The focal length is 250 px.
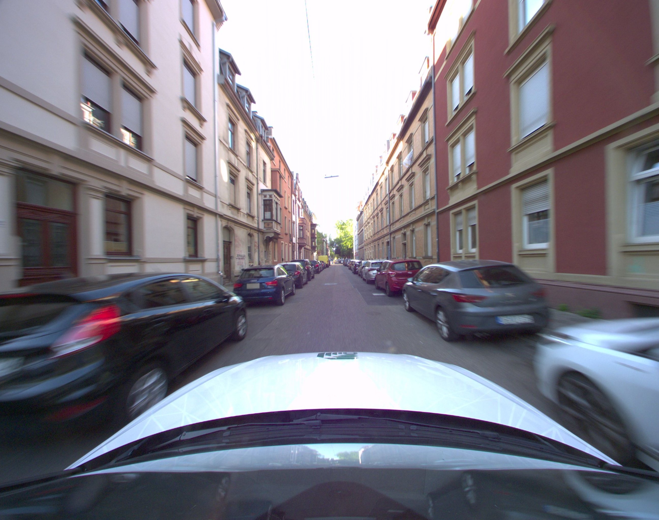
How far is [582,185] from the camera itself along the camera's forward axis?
579 centimetres

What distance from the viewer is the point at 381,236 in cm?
3065

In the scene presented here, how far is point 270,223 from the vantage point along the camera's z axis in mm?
20827

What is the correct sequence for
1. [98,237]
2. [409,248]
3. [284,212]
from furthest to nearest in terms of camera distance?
1. [284,212]
2. [409,248]
3. [98,237]

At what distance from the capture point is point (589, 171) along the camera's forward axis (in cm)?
561

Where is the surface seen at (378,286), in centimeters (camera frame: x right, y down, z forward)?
(225, 137, 1240)

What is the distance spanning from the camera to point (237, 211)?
15.7 m

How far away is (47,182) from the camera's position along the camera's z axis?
20.5 ft

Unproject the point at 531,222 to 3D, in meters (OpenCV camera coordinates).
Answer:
(6.27, -1.13, 7.83)

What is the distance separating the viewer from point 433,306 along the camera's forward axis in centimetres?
506

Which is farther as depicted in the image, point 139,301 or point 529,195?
point 529,195

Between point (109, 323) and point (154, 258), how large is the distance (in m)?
7.52

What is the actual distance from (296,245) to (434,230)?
88.9 feet

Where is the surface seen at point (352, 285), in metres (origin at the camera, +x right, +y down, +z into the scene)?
(1.02, 1.51, 14.04)

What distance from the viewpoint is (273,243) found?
24.7m

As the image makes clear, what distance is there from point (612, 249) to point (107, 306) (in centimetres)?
846

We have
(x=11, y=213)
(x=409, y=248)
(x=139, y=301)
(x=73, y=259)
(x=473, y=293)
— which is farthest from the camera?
(x=409, y=248)

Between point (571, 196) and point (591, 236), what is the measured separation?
3.65 ft

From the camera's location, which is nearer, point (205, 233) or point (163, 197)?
point (163, 197)

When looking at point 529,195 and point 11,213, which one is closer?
point 11,213

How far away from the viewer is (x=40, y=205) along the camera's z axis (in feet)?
20.5

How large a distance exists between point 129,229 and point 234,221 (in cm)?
755

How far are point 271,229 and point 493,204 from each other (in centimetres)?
1608
